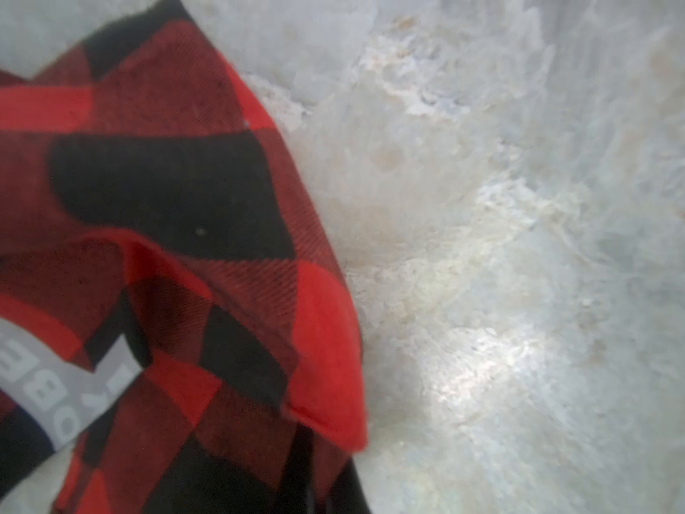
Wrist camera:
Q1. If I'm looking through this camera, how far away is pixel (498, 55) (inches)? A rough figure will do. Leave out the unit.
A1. 3

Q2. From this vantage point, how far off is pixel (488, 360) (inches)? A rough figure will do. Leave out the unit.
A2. 4

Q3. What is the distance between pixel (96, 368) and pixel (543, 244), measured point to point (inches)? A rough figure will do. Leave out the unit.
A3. 6

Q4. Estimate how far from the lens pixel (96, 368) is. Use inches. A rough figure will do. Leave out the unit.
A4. 3

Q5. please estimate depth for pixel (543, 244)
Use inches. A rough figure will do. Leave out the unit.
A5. 4

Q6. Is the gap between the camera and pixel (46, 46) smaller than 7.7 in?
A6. Yes

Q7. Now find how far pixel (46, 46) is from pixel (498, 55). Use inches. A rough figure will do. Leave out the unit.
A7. 6

